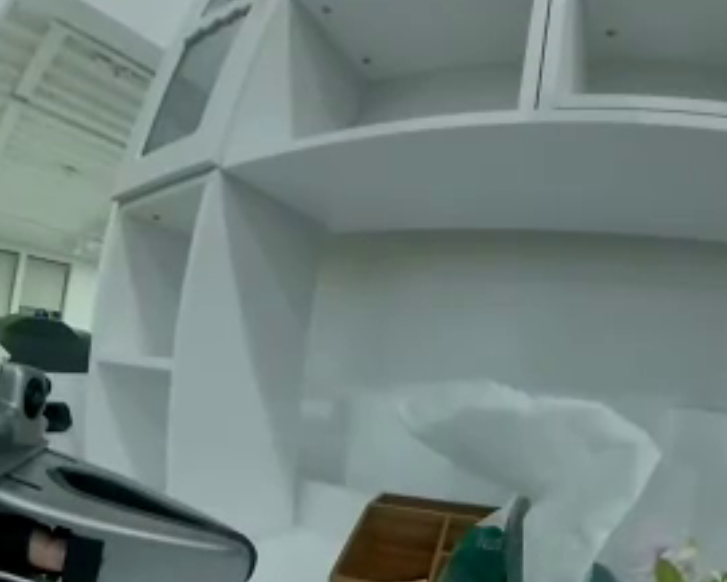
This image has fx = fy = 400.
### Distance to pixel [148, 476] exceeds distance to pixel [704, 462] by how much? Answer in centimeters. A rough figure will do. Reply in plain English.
Looks like 37 cm.

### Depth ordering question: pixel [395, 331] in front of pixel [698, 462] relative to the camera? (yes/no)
No.

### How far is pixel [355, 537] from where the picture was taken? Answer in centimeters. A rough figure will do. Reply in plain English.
It's about 39 cm away.

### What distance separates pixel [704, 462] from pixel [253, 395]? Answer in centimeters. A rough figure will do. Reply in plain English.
63 cm

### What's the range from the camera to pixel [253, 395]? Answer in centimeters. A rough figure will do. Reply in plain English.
The camera is 61 cm from pixel [253, 395].

